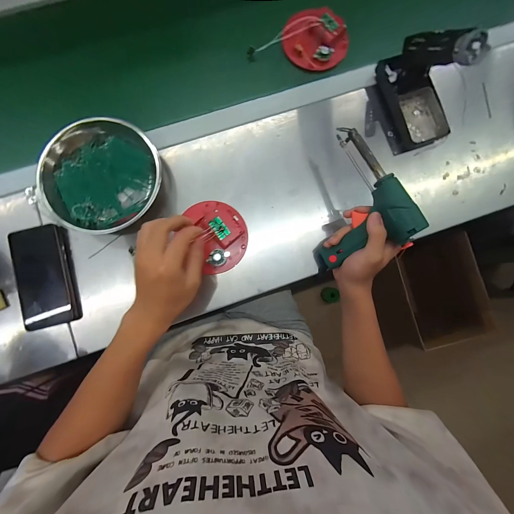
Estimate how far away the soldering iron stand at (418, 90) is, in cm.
37.2
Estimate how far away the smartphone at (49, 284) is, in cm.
37.0
